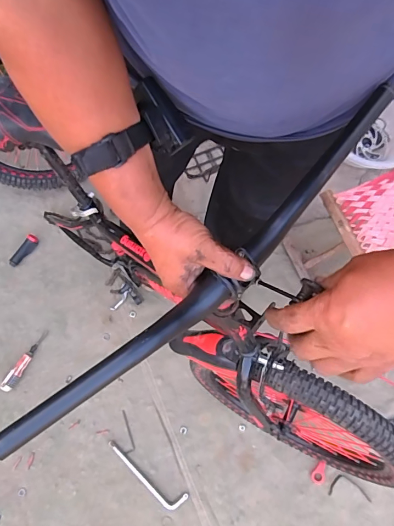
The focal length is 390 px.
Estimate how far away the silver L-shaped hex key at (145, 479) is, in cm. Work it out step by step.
Edges: (108, 444), (188, 499)
Physical span ≈ 26.4 cm
Span in pixels = √((188 - 108)² + (499 - 444)²) = 97 px
Distance = focal length · physical span / span in pixels = 390 · 26.4 / 97 = 106.1 cm
